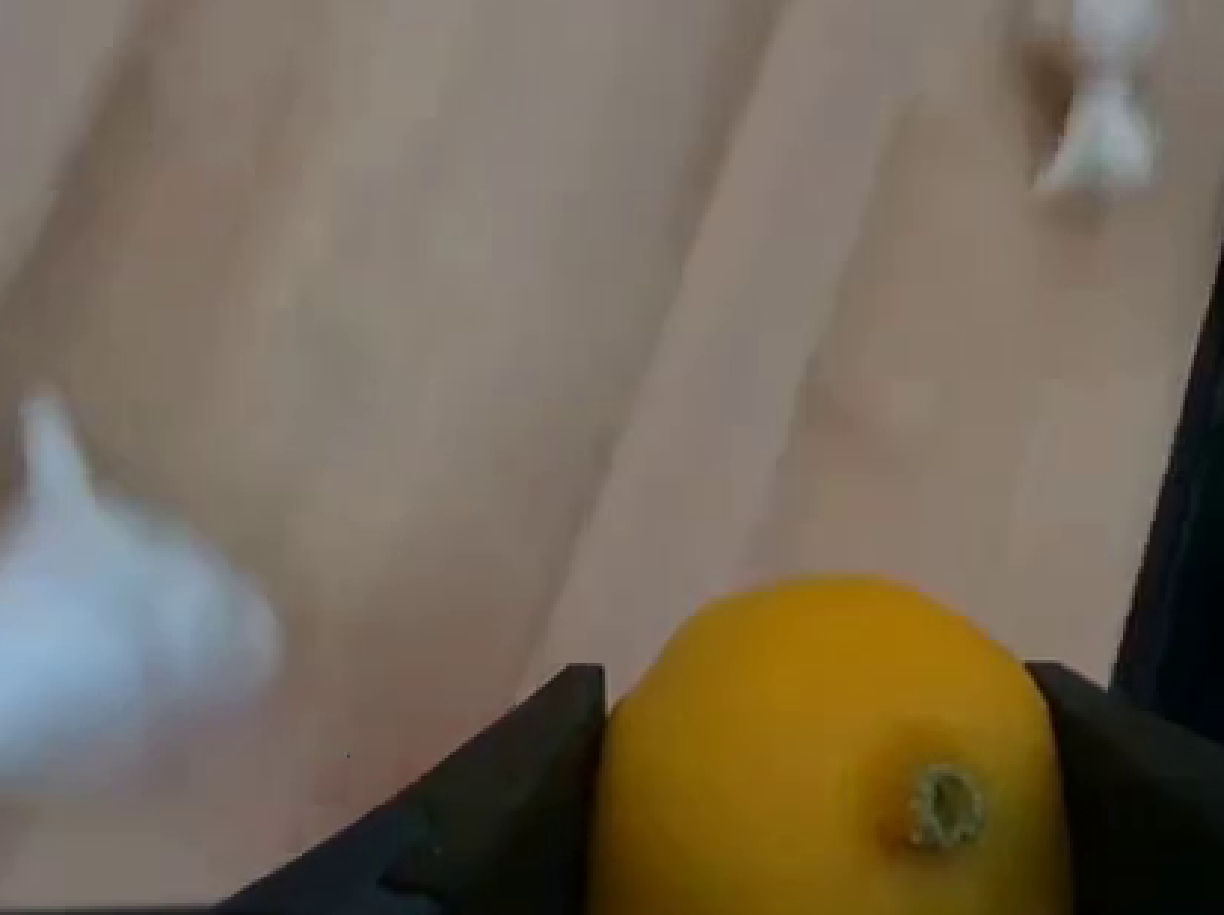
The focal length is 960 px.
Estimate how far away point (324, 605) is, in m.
0.23
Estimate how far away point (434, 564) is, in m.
0.24
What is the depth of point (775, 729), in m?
0.08
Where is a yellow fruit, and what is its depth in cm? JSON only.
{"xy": [831, 854], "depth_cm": 7.8}
